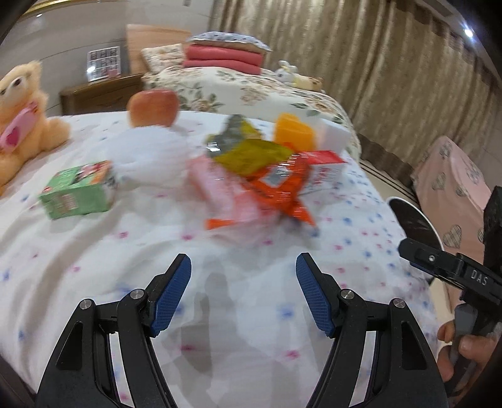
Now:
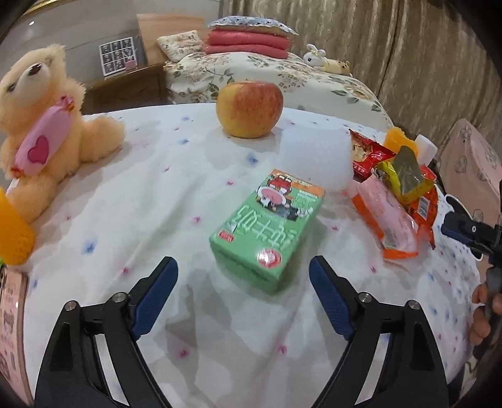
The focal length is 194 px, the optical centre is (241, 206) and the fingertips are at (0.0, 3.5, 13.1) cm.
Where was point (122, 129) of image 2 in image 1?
[67, 129]
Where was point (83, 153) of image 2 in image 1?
[42, 143]
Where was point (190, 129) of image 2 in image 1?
[112, 130]
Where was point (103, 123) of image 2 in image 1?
[54, 123]
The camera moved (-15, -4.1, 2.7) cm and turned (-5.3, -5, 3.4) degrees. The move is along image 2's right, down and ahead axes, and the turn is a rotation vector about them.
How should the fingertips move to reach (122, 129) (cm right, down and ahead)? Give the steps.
Match in image 1: (67, 129)
Lens distortion: too large to triangulate
Depth ~ 21.8 cm
Right of the camera ~ -16.7 cm
Down from the camera ~ -10.7 cm
From the fingertips = (right, down, depth) - fingertips = (-16.7, -10.7, 21.8) - (0.0, 3.5, 13.1) = (-16.7, -14.2, 8.7) cm
Between the fingers? no
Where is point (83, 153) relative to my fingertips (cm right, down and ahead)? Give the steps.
Match in image 1: (42, 143)
Lens distortion: too large to triangulate
Depth ~ 18.8 cm
Right of the camera ~ -21.3 cm
Down from the camera ~ -7.1 cm
From the fingertips = (right, down, depth) - fingertips = (-21.3, -7.1, 18.8) - (0.0, 3.5, 13.1) = (-21.3, -10.6, 5.7) cm
Between the fingers? no
